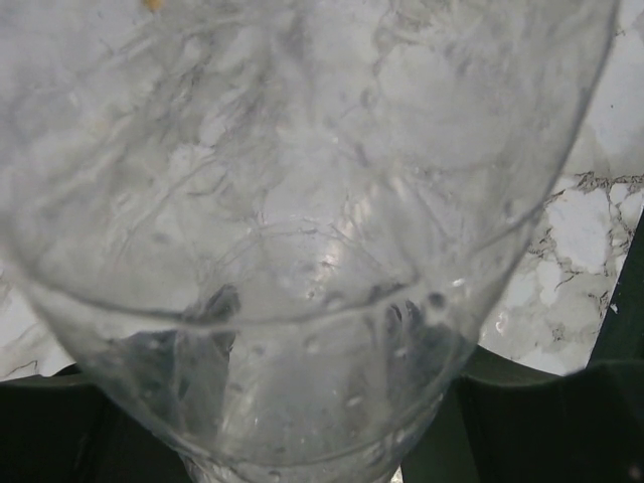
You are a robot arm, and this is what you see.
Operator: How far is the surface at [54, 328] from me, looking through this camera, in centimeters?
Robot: Approximately 21.5 cm.
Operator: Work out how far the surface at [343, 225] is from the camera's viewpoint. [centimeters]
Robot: Approximately 24.3 cm.
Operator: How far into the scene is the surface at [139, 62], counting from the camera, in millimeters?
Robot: Approximately 281 mm.
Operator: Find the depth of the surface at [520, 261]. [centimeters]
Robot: Approximately 23.2 cm.
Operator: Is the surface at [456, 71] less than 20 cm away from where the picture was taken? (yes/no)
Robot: No.
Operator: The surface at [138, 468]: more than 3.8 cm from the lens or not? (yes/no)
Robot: Yes.
